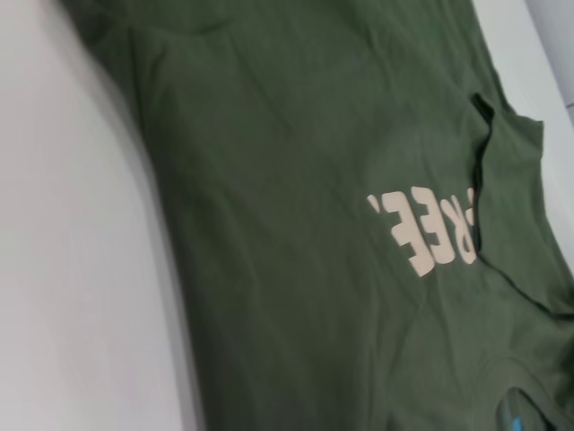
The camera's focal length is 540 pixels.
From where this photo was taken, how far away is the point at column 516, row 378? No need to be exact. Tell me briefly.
Looks like 0.39 m.
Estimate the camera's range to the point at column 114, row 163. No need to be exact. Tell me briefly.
Maybe 0.20 m.
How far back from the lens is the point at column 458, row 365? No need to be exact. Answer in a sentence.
I'd estimate 0.33 m.
